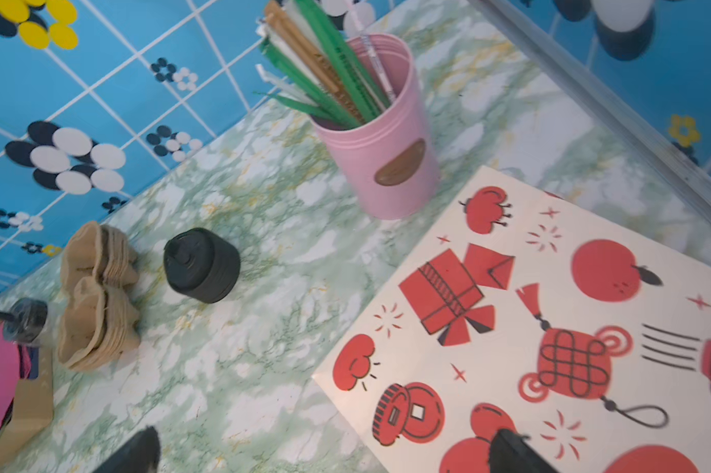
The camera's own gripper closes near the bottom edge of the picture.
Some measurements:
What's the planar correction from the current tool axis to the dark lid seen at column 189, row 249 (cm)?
left by 17.1 centimeters; down by 11.6 centimeters
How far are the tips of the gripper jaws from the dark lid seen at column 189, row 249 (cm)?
40.6 centimeters
